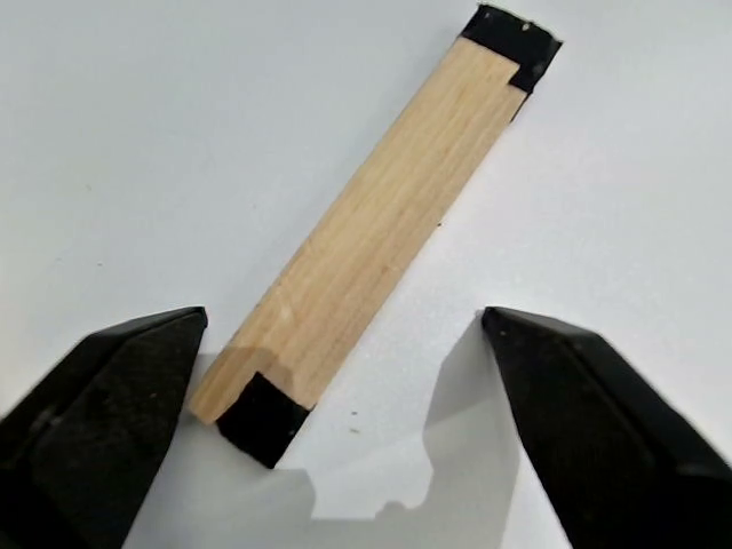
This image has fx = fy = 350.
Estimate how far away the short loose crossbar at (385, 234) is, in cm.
10.1
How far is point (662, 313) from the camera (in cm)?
10.5
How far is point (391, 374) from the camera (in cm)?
9.9
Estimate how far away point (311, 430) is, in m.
0.096
